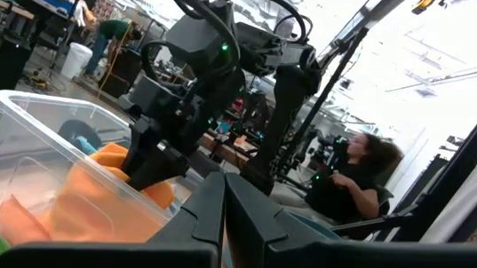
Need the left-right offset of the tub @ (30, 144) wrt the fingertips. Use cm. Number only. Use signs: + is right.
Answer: -19.3
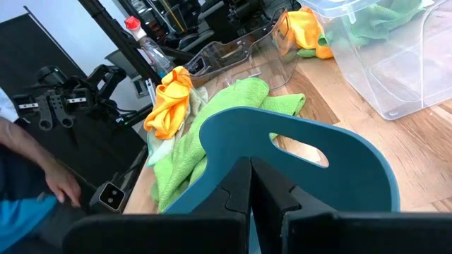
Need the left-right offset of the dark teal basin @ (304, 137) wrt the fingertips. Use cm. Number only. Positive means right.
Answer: 4.0
